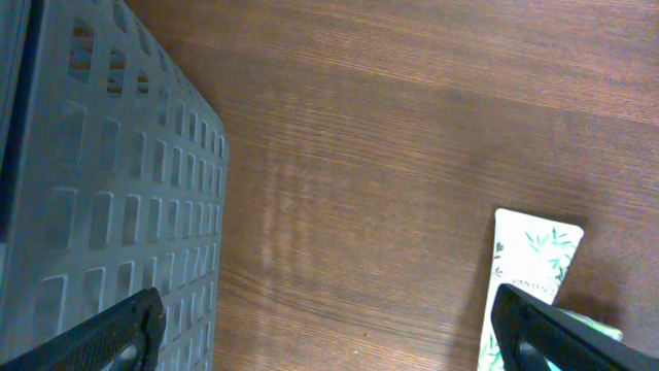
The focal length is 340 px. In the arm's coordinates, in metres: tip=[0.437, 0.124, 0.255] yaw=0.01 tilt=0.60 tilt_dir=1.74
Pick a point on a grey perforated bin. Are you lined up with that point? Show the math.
Grey perforated bin: pixel (117, 200)
Where the gripper would land if lowered vertically: (356, 251)
Gap right in the picture ≈ -0.115 m
Gap up in the picture ≈ 0.035 m
Picture right, in the arm's axes = (cos(yaw), sin(yaw)) = (cos(0.01), sin(0.01)) = (1.000, 0.010)
Picture up, in the arm's axes = (-sin(yaw), cos(yaw)) = (-0.010, 1.000)
Move = gap right * picture right + gap up * picture up = -0.115 * (1.000, 0.010) + 0.035 * (-0.010, 1.000) = (-0.115, 0.034) m
Target = tip + move = (0.437, 0.124) + (-0.115, 0.034) = (0.322, 0.158) m
Distance to move = sqrt((-0.115)^2 + 0.034^2) = 0.120 m
Lined up (within 0.02 m)? 0.120 >= 0.02, so no
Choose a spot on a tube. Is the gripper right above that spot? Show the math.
Tube: pixel (536, 241)
Where the gripper would land if lowered vertically: (356, 251)
Gap right in the picture ≈ 0.180 m
Gap up in the picture ≈ 0.012 m
Picture right, in the arm's axes = (cos(yaw), sin(yaw)) = (cos(0.01), sin(0.01)) = (1.000, 0.010)
Picture up, in the arm's axes = (-sin(yaw), cos(yaw)) = (-0.010, 1.000)
Move = gap right * picture right + gap up * picture up = 0.180 * (1.000, 0.010) + 0.012 * (-0.010, 1.000) = (0.180, 0.014) m
Target = tip + move = (0.437, 0.124) + (0.180, 0.014) = (0.617, 0.138) m
Distance to move = sqrt(0.180^2 + 0.014^2) = 0.181 m
Lined up (within 0.02 m)? 0.181 >= 0.02, so no
